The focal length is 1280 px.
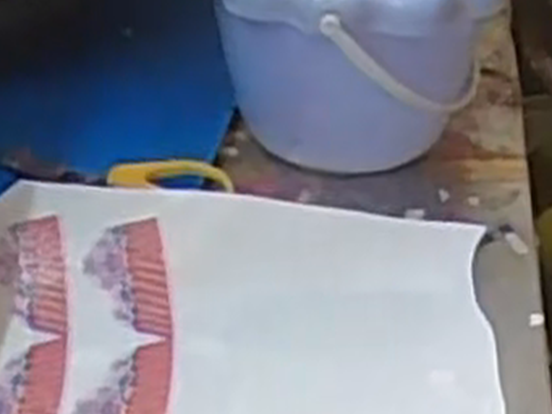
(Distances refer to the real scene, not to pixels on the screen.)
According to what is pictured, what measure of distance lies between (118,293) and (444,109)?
0.589 feet

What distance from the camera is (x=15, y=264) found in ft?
1.827

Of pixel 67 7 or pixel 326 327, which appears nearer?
pixel 326 327

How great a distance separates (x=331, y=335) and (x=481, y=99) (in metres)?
0.216

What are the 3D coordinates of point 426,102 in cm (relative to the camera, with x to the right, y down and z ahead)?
(7.0, -4.9, 59.1)

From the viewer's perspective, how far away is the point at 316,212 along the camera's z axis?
581 mm

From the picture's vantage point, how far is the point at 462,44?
588 millimetres

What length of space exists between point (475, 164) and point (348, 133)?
8.1cm

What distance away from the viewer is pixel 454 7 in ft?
1.867

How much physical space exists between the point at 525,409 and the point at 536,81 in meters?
0.982

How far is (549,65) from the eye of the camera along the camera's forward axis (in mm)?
1436

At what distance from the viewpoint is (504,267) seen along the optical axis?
0.581 metres

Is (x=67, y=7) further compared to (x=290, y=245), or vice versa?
(x=67, y=7)

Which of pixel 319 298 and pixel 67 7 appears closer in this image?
pixel 319 298

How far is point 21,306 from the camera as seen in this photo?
546 millimetres

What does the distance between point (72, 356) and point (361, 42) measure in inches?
7.10

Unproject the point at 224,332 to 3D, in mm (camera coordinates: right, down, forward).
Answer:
(-21, 52, 536)

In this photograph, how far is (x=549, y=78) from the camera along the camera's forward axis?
4.728ft

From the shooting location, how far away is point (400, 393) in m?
0.515

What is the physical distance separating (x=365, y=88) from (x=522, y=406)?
6.28 inches

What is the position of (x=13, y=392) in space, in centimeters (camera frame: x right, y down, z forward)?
(-10.3, 7.3, 51.1)
